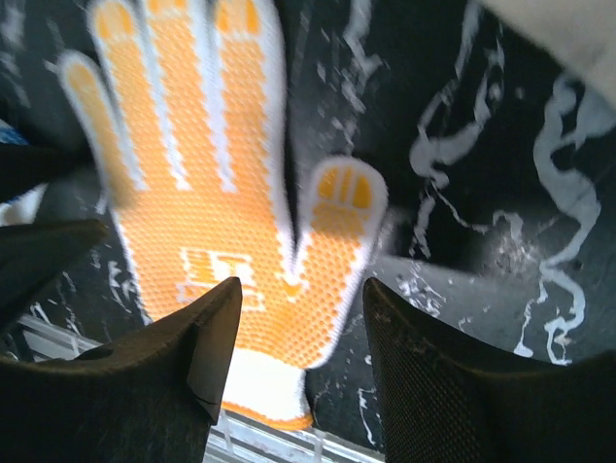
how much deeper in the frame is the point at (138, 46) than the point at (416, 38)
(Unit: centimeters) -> ~3.3 centimeters.
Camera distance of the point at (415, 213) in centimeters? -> ~15.0 centimeters.
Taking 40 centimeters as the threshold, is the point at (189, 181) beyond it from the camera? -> No.
